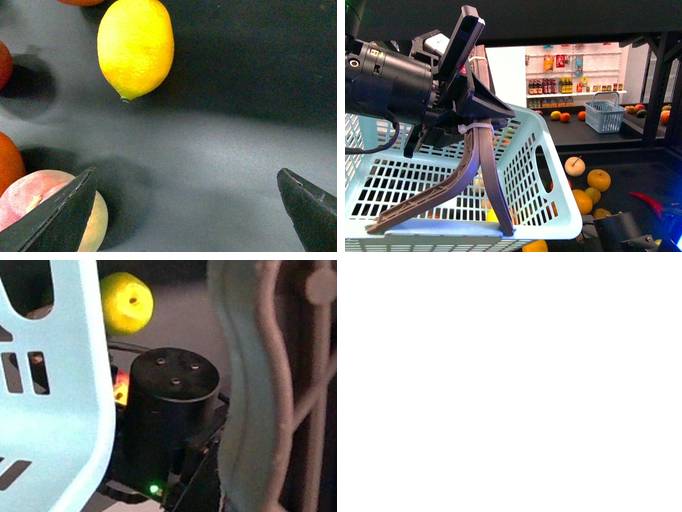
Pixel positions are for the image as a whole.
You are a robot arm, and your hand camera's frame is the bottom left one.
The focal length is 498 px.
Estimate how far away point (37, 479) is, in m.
0.227
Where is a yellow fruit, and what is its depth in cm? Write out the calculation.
Position in the image: (126, 303)
Edges: (124, 272), (132, 334)
Size in pixels = √((132 − 124)² + (334 − 272)²) = 63 px
True size ≈ 7.8 cm
Distance from the camera = focal length × true size ÷ size in pixels = 498 × 7.8 ÷ 63 = 61.7 cm
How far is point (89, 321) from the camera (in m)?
0.243
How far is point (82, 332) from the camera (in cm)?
24.2
